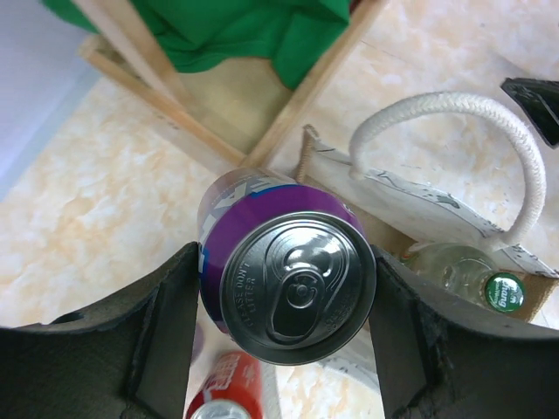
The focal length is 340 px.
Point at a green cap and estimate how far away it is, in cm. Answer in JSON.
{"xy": [503, 287], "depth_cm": 22.3}
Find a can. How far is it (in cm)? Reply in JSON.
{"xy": [288, 270], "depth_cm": 10.8}
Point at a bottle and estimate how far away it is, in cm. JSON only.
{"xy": [460, 268], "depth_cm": 26.7}
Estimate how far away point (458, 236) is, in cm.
30.8
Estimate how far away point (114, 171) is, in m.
0.404
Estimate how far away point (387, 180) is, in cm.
25.5
